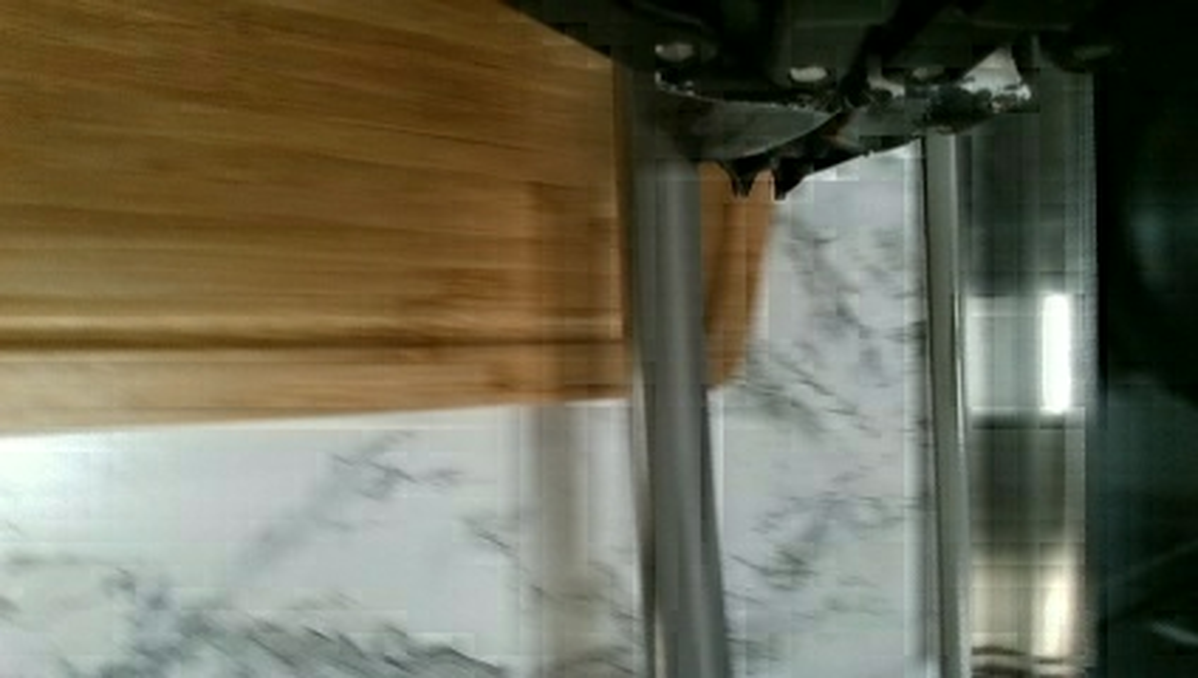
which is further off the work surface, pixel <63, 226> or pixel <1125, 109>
pixel <1125, 109>
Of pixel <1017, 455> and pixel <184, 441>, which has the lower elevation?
pixel <184, 441>
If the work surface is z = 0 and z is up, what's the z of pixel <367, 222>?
~20 mm
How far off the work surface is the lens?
~202 mm
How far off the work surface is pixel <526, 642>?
~0 mm
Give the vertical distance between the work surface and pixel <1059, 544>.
~45 mm
